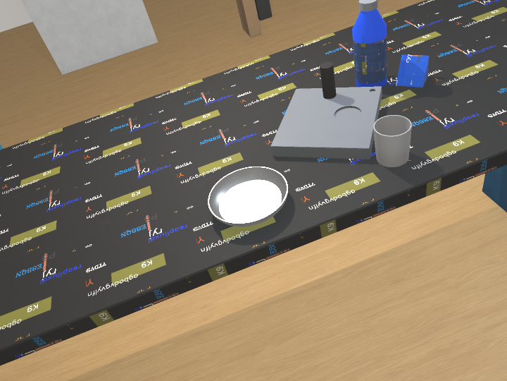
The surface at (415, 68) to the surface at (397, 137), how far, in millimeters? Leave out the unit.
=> 246
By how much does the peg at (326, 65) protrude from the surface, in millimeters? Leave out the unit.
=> 60
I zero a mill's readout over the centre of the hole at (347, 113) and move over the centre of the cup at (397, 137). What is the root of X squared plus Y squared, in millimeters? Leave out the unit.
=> 116
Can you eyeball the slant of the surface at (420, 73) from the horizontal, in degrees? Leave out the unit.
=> 48
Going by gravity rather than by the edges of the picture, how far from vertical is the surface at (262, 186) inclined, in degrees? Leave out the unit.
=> 90
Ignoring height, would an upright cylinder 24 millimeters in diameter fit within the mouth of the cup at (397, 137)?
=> yes
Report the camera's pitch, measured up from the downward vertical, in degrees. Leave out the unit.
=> 49
